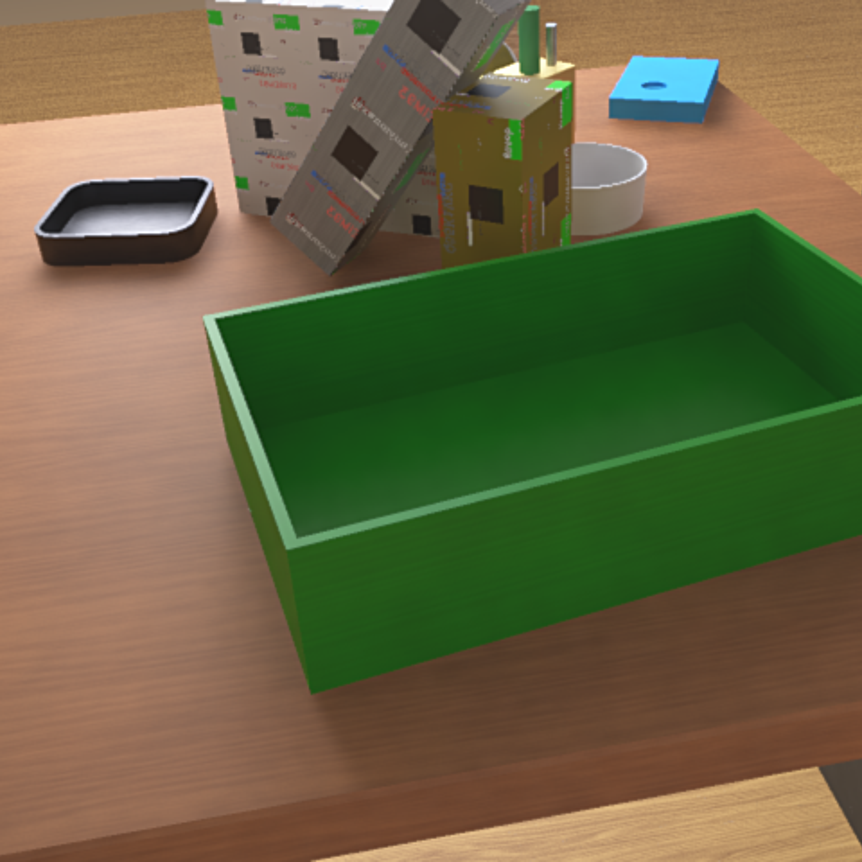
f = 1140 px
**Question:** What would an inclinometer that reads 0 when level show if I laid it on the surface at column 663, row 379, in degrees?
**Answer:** 0

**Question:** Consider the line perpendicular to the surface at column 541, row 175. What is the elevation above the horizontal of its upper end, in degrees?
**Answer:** 0

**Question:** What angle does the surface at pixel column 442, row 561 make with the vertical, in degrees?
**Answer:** 0

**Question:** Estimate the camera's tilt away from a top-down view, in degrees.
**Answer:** 56

